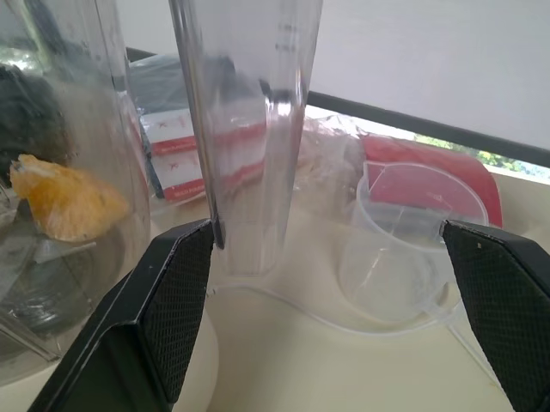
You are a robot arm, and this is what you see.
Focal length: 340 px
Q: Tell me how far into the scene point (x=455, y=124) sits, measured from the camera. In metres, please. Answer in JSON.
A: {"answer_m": 0.63}
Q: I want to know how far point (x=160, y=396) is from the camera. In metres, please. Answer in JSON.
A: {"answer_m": 0.06}
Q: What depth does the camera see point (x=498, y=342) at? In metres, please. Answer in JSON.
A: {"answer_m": 0.07}
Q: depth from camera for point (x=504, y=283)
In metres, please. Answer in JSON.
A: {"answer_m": 0.07}
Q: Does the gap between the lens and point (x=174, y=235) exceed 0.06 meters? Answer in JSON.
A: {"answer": true}
